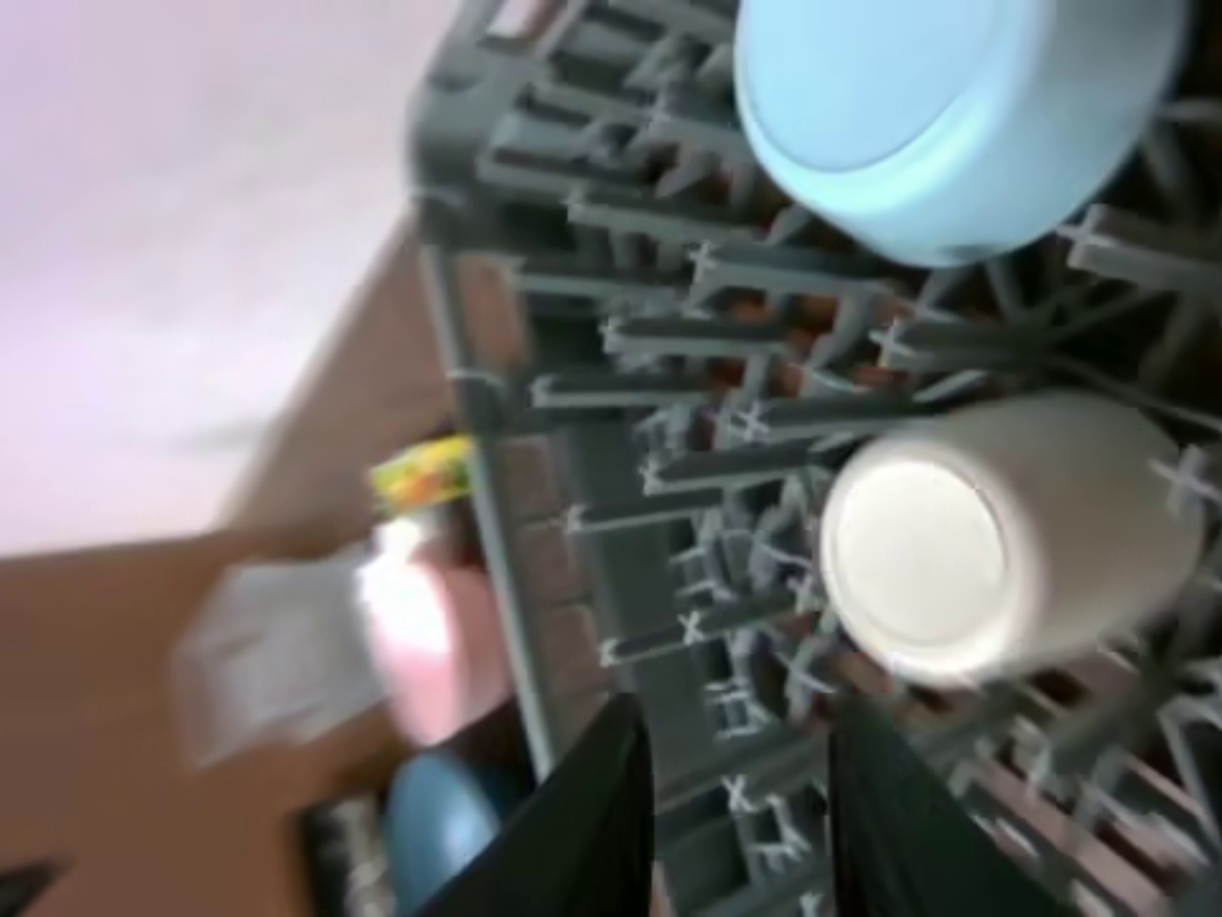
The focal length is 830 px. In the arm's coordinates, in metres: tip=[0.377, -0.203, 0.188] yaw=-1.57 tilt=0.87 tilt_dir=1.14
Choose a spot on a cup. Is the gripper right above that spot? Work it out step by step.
Cup: at (999, 536)
Going straight down, the gripper lands at: (1210, 548)
Error right in the image ~ -0.020 m
Error up in the image ~ 0.010 m
Image right, in the arm's axes = (cos(yaw), sin(yaw)) = (cos(-1.57), sin(-1.57)) = (0.001, -1.000)
Image up, in the arm's axes = (-sin(yaw), cos(yaw)) = (1.000, 0.001)
Move = error right * image right + error up * image up = -0.020 * (0.001, -1.000) + 0.010 * (1.000, 0.001) = (0.010, 0.020) m
Target = tip + move = (0.377, -0.203) + (0.010, 0.020) = (0.387, -0.183) m
Length of the move = sqrt(0.010**2 + 0.020**2) = 0.022 m
Lined up (within 0.02 m)? 0.022 >= 0.02, so no
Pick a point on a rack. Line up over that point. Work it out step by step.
Rack: at (576, 332)
Going straight down, the gripper lands at: (1210, 548)
Error right in the image ~ -0.291 m
Error up in the image ~ 0.061 m
Image right, in the arm's axes = (cos(yaw), sin(yaw)) = (cos(-1.57), sin(-1.57)) = (0.001, -1.000)
Image up, in the arm's axes = (-sin(yaw), cos(yaw)) = (1.000, 0.001)
Move = error right * image right + error up * image up = -0.291 * (0.001, -1.000) + 0.061 * (1.000, 0.001) = (0.061, 0.291) m
Target = tip + move = (0.377, -0.203) + (0.061, 0.291) = (0.438, 0.088) m
Length of the move = sqrt(0.061**2 + 0.291**2) = 0.297 m
Lined up before moving (within 0.02 m)? 0.297 >= 0.02, so no
